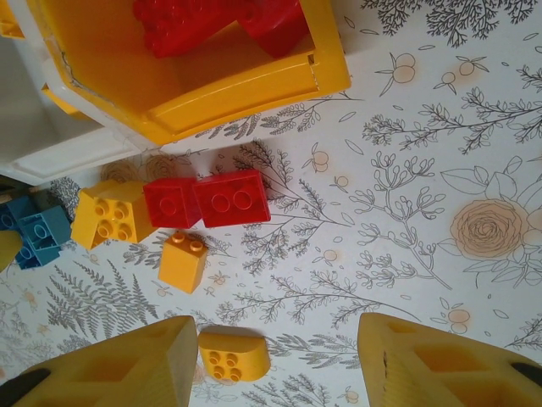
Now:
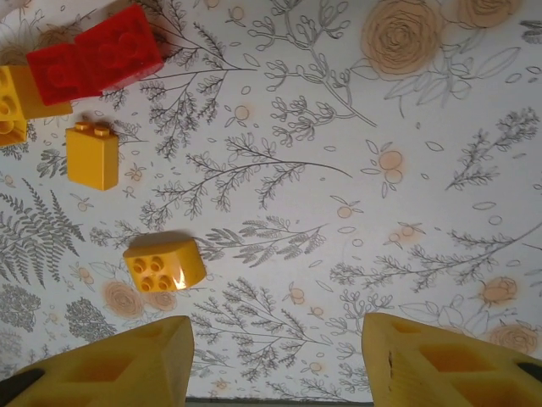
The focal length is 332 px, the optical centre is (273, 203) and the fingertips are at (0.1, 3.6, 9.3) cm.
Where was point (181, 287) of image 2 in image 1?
[250, 379]
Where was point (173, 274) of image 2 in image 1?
[244, 368]
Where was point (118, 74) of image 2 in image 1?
[226, 218]
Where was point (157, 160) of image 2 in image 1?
[241, 273]
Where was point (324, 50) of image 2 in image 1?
[417, 225]
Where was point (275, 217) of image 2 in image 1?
[344, 336]
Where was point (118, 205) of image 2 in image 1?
[196, 298]
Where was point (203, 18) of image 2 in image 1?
[309, 177]
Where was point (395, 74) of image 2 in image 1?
[476, 255]
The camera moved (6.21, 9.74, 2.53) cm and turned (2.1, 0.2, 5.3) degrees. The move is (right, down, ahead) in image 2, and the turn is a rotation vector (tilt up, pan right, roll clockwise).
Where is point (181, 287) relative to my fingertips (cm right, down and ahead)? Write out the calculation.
In image 1: (250, 379)
Lens distortion: small
Corrected for the turn = (250, 379) rotated by (-2.1, -0.2, -5.3) degrees = (266, 396)
Disparity in y = 396 - 287 = 109 px
Pixels from centre = 396 - 203 = 193 px
Depth = (focal length * move down - pixels from centre * move ahead) / disparity = (332 * 9.74 - 193 * 2.53) / 109 = (3233.68 - 488.29) / 109 = 2745.39 / 109 = 25.2 cm
Right of the camera = (x - centre x) * depth / focal length = (181 - 273) * 25.2 / 332 = -7.0 cm
Down from the camera = (y - centre y) * depth / focal length = (287 - 203) * 25.2 / 332 = 6.4 cm
From the fingertips = (right, down, depth) - fingertips = (-7.0, 6.4, 25.2) - (0.1, 3.6, 9.3) = (-7.1, 2.8, 15.9) cm
Between the fingers? no
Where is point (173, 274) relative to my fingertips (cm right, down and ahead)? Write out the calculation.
In image 1: (244, 368)
Lens distortion: small
Corrected for the turn = (244, 368) rotated by (-2.1, -0.2, -5.3) degrees = (258, 386)
Disparity in y = 386 - 274 = 112 px
Pixels from centre = 386 - 203 = 183 px
Depth = (focal length * move down - pixels from centre * move ahead) / disparity = (332 * 9.74 - 183 * 2.53) / 112 = (3233.68 - 462.99) / 112 = 2770.69 / 112 = 24.7 cm
Right of the camera = (x - centre x) * depth / focal length = (173 - 273) * 24.7 / 332 = -7.4 cm
Down from the camera = (y - centre y) * depth / focal length = (274 - 203) * 24.7 / 332 = 5.3 cm
From the fingertips = (right, down, depth) - fingertips = (-7.4, 5.3, 24.7) - (0.1, 3.6, 9.3) = (-7.5, 1.7, 15.4) cm
Between the fingers? no
